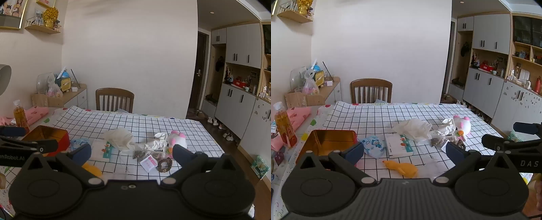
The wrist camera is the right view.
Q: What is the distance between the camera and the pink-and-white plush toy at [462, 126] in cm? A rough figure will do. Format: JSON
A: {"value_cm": 51}
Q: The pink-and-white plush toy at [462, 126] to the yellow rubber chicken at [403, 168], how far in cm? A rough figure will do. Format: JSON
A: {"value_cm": 32}
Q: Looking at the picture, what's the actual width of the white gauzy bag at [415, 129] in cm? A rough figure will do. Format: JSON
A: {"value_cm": 9}
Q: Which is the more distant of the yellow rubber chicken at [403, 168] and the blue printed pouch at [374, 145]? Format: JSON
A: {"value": "blue printed pouch"}
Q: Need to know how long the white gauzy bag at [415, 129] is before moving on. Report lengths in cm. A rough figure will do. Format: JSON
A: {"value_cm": 14}
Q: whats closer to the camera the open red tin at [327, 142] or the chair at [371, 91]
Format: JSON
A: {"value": "open red tin"}
